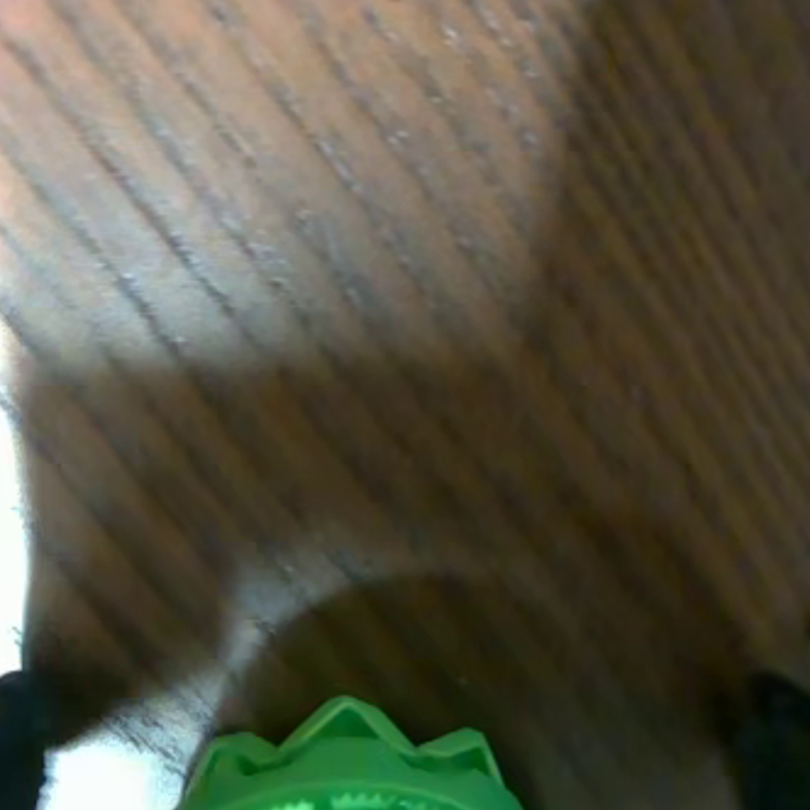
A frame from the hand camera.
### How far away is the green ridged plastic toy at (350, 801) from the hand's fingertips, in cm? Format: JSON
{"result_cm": 2}

